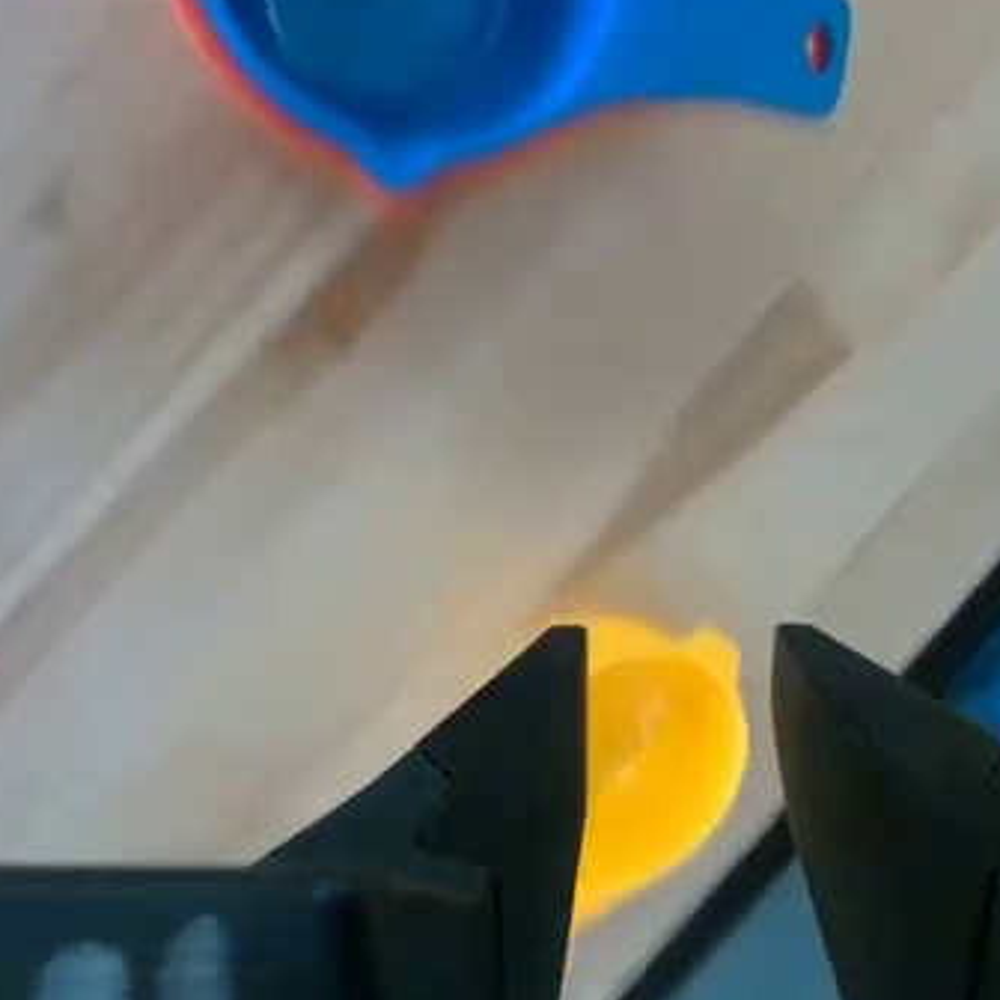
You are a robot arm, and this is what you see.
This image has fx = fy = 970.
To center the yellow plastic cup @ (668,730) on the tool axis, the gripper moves 0.7 centimeters right and 9.9 centimeters down.
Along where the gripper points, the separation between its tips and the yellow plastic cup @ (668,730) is 14.1 centimeters.
